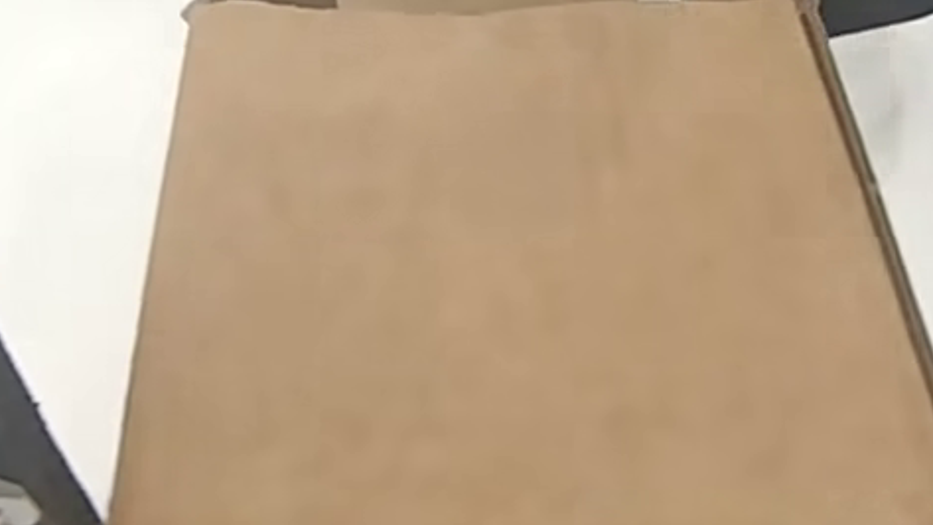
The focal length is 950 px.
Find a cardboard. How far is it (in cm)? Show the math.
Pixel: (535, 379)
Edges: (138, 329), (908, 292)
Size in the image = √((908 − 138)² + (329 − 292)²) = 771 px
Actual size ≈ 8.1 cm
Depth = focal length × actual size ÷ size in the image = 950 × 8.1 ÷ 771 = 10.0 cm
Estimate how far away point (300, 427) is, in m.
0.090
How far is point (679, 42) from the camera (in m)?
0.119
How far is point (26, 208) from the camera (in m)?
0.208
